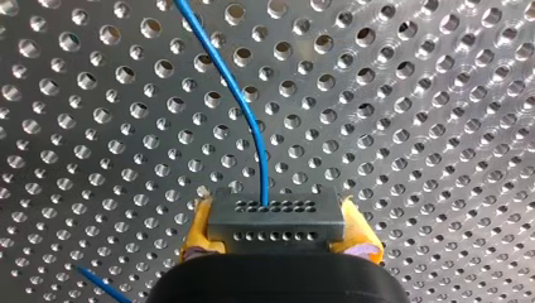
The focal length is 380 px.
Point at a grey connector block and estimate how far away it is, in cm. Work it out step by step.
Location: (292, 226)
Edges: (208, 220), (342, 220)
Size in pixels = 342 - 208 = 134 px
True size: about 4.1 cm
Distance = focal length * true size / size in pixels = 380 * 4.1 / 134 = 11.6 cm
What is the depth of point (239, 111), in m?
0.210
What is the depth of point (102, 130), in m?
0.210
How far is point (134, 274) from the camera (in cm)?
28.1
